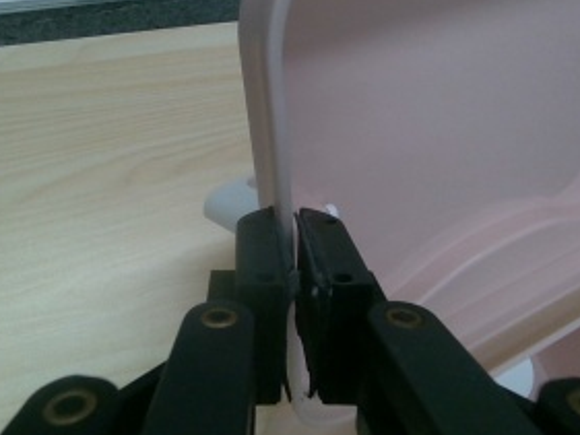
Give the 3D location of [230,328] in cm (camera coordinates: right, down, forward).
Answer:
(-1.0, 1.8, 7.0)

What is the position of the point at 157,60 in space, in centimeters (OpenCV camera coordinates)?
(-9.7, -11.5, 32.0)

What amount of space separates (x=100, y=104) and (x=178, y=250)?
0.117 metres

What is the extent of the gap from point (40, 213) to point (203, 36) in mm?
177

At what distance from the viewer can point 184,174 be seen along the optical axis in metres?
0.304

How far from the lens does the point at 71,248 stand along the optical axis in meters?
0.271

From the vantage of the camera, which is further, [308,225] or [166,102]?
[166,102]

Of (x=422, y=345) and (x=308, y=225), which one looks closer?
(x=422, y=345)

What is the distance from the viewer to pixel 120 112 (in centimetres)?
30.2

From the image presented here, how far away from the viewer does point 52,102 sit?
290 millimetres

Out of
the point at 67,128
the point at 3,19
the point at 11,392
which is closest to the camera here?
the point at 11,392

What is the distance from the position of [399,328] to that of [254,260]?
0.097ft

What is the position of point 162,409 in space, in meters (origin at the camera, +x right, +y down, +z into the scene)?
(-0.016, 0.024, 0.054)

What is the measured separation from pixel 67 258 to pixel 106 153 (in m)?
0.075

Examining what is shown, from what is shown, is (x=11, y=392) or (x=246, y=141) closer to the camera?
(x=11, y=392)

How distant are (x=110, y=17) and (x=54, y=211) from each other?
0.908 m

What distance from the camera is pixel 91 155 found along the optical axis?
289 mm

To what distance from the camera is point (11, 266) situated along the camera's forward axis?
0.258 metres

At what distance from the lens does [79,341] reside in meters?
0.259

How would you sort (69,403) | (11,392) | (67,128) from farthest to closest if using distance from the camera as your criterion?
(67,128) → (11,392) → (69,403)

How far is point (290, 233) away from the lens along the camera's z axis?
106 millimetres

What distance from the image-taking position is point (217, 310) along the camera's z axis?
0.075m

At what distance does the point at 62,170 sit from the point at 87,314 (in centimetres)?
9.6
